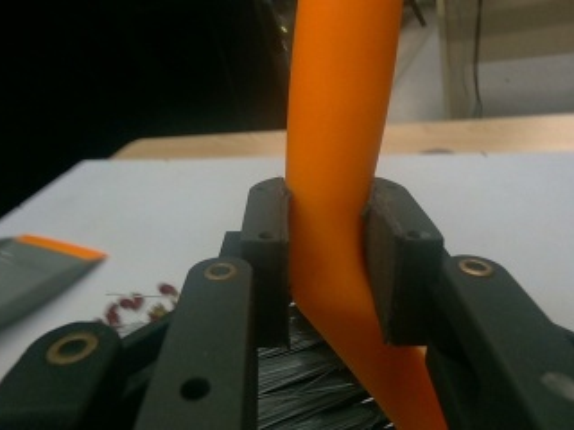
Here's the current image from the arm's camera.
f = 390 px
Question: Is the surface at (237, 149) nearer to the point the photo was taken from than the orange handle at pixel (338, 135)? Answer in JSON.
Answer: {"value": false}

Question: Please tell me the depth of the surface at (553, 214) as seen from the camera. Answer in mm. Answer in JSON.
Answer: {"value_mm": 260}

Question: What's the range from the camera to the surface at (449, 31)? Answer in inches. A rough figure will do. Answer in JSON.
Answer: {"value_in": 51}

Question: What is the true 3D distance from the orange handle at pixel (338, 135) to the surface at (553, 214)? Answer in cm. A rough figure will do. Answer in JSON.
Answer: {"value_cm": 25}

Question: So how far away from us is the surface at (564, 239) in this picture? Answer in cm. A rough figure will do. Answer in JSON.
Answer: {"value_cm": 24}

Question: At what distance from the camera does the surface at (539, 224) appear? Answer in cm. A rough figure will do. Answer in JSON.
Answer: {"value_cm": 26}

